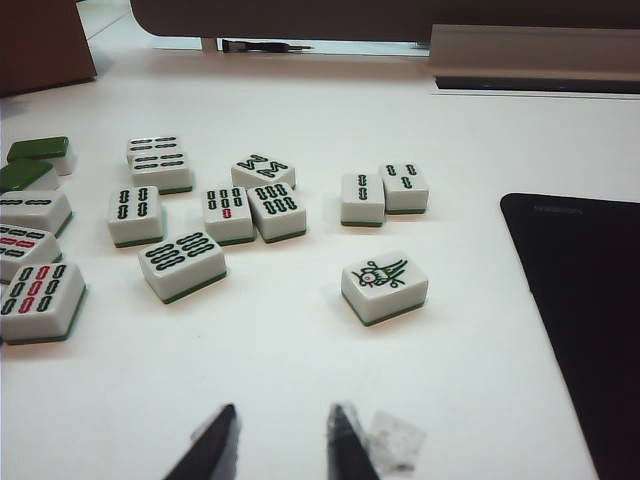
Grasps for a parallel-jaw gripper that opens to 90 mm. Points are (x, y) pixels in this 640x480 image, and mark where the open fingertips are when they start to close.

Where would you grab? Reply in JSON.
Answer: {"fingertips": [[114, 300], [247, 250]]}

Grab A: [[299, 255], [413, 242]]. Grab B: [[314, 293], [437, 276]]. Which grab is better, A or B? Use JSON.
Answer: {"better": "B", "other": "misses"}

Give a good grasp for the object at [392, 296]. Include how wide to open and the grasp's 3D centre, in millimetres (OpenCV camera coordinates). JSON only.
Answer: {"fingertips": [[352, 257], [406, 342]], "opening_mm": 77, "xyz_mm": [30, 33, 278]}

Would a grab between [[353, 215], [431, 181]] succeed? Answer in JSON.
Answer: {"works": false, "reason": "finger_hits_object"}

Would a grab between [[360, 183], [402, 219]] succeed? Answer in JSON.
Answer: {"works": true}

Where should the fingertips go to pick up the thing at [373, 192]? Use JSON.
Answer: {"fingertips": [[335, 185], [363, 233]]}

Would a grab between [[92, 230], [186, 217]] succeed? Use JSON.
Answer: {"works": true}

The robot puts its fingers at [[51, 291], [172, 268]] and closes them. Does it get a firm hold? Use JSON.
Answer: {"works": false, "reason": "misses"}

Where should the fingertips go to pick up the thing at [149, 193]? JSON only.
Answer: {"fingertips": [[98, 227], [180, 217]]}

